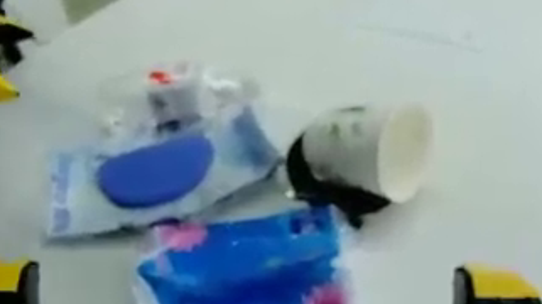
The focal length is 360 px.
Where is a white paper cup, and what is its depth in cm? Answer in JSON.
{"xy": [365, 147], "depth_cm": 21.9}
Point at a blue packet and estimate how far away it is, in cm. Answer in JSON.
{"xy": [245, 289], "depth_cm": 20.4}
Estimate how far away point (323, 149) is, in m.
0.254
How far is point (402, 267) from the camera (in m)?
0.213
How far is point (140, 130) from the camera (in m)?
0.365
